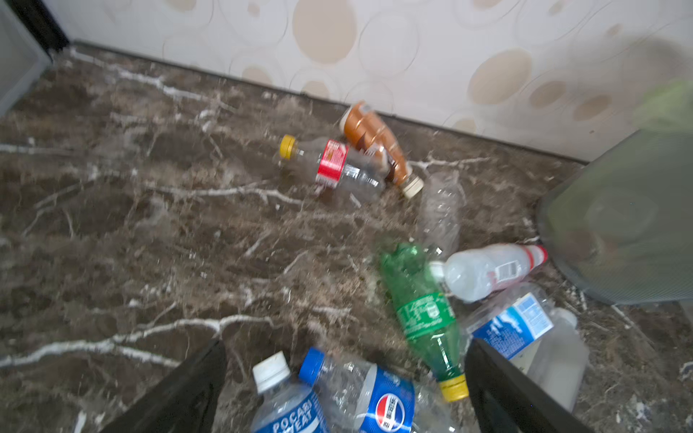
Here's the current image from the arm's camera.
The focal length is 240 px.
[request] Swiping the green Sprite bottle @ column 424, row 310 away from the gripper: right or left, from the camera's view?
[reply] Right.
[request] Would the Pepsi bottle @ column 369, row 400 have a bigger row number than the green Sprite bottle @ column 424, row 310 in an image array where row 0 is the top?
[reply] Yes.
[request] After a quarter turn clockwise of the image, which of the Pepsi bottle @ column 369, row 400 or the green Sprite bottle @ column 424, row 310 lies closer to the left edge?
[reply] The Pepsi bottle.
